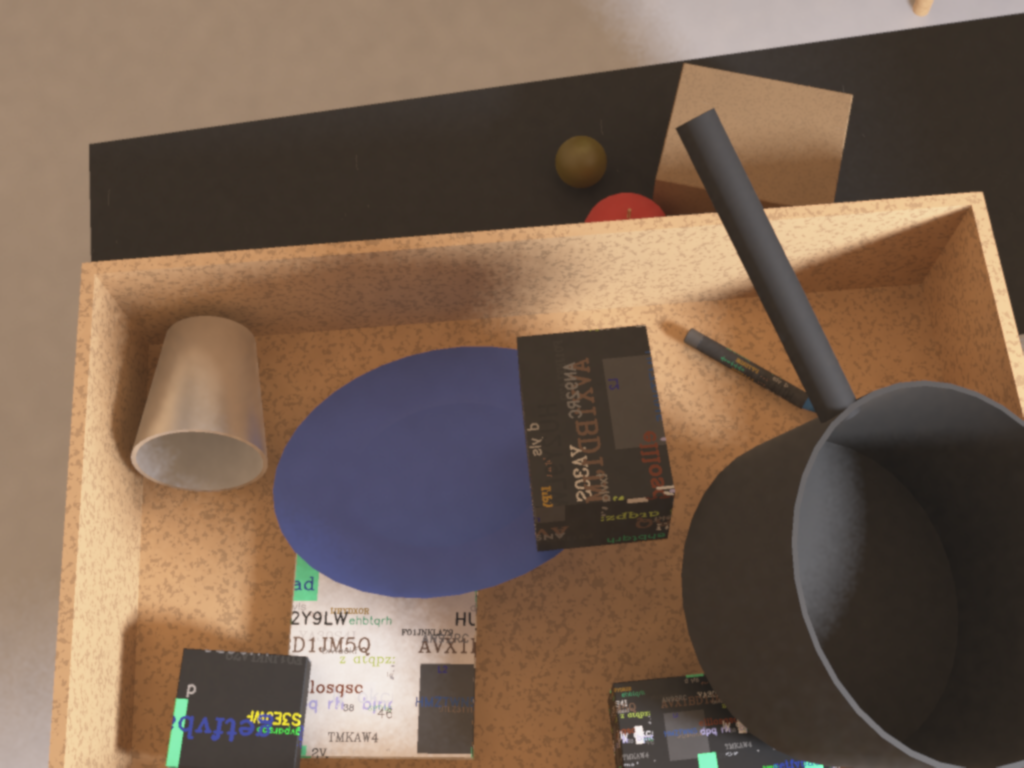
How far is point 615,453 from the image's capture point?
706mm

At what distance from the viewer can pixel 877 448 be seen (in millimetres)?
743

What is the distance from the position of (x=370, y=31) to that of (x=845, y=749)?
5.738 ft

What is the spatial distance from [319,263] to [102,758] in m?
0.341

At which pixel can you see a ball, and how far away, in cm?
[581, 161], 92.3 cm

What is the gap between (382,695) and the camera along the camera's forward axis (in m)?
0.796

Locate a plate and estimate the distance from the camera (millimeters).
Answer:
[414,478], 823 millimeters

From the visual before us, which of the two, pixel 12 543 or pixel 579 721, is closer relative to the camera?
pixel 579 721

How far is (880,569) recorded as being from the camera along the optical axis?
73.8cm

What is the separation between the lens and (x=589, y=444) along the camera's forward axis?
2.329ft

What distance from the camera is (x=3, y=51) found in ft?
6.979

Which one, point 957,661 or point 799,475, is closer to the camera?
point 799,475

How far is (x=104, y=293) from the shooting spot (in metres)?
0.823

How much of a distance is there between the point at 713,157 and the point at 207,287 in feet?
1.275

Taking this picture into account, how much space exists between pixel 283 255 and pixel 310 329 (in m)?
0.112

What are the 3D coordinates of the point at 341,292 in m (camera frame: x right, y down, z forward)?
(-0.120, -0.064, 0.857)

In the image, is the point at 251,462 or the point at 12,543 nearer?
the point at 251,462

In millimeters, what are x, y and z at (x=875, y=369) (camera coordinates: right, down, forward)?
(265, -11, 889)

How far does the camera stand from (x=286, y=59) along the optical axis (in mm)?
2103
